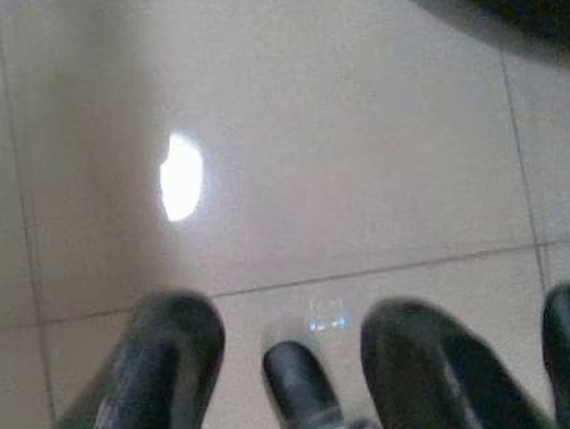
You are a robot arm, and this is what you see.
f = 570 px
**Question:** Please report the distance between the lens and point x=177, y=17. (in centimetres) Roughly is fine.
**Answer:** 67

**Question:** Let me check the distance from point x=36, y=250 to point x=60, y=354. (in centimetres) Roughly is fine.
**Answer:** 12

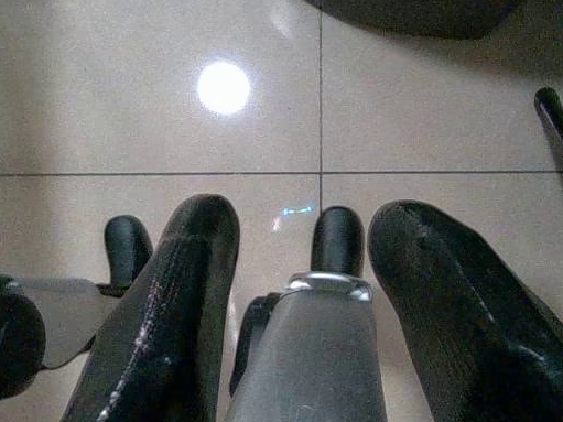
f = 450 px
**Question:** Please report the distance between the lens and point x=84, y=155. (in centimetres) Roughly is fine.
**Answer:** 66

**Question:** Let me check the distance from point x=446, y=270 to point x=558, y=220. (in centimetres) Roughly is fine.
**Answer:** 65

